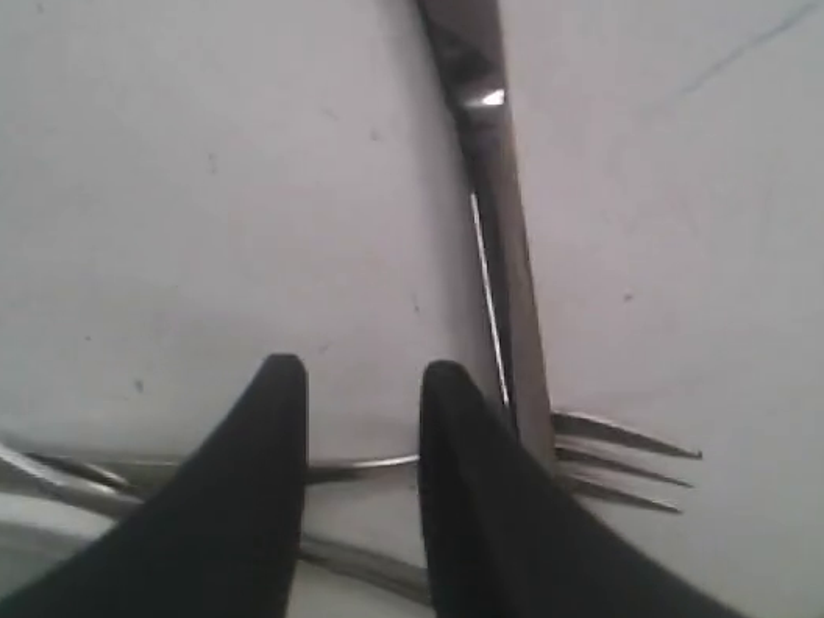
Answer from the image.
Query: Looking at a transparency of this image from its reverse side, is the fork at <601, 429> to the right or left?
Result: left
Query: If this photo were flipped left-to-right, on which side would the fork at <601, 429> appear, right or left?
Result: left
